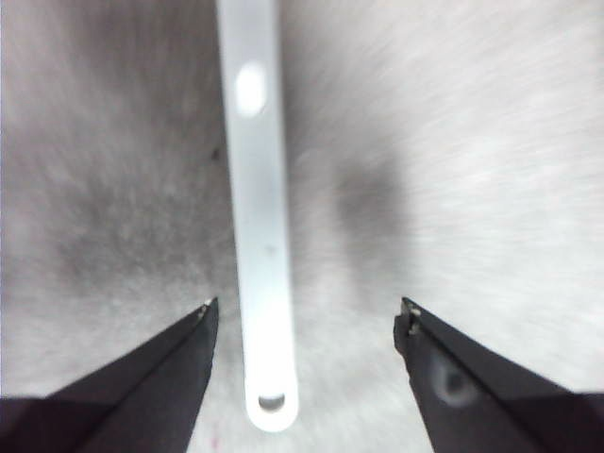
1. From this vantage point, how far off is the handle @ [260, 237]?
0.153m
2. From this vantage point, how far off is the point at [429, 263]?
0.187m
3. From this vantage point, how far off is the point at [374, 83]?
0.183m
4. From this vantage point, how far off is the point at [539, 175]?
0.202m
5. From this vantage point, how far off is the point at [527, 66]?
0.201m
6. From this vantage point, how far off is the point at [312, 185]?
0.176m
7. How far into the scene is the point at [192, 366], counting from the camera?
0.108m
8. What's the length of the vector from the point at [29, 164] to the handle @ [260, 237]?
0.085m
